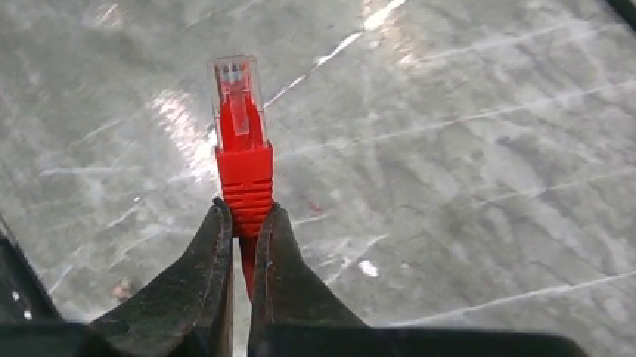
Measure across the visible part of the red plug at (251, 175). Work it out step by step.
True size ~ 1.2 cm
Edge pixels: (221, 176), (272, 175)
Apparent size = sqrt((272 - 221)**2 + (176 - 175)**2) = 51 px
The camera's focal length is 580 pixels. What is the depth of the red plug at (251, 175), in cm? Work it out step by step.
Depth = focal length * true size / apparent size = 580 * 1.2 / 51 = 13.6 cm
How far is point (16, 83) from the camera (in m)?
0.285
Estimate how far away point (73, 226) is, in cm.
27.7
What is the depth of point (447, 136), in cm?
24.4
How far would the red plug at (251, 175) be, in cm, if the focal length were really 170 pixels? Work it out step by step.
Depth = focal length * true size / apparent size = 170 * 1.2 / 51 = 4.0 cm
